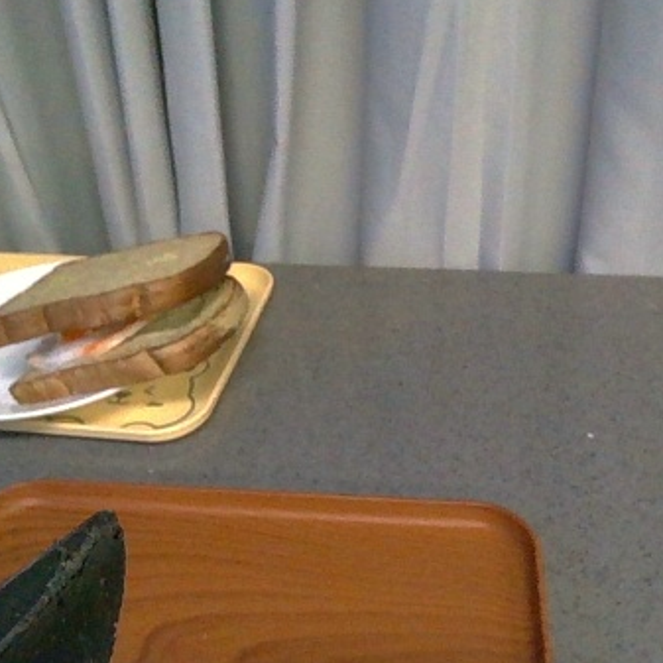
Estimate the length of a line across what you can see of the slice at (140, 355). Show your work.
Actual size ≈ 14.1 cm
Edges: (40, 403), (247, 305)
Apparent size = √((247 − 40)² + (403 − 305)²) = 229 px
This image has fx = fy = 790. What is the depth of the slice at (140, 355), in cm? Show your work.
Distance from the camera = focal length × actual size / apparent size = 790 × 14.1 / 229 = 48.6 cm
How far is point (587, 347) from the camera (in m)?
0.578
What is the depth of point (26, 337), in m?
0.476
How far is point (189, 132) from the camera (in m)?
0.631
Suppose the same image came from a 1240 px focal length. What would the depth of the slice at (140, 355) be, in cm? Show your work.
Distance from the camera = focal length × actual size / apparent size = 1240 × 14.1 / 229 = 76.3 cm
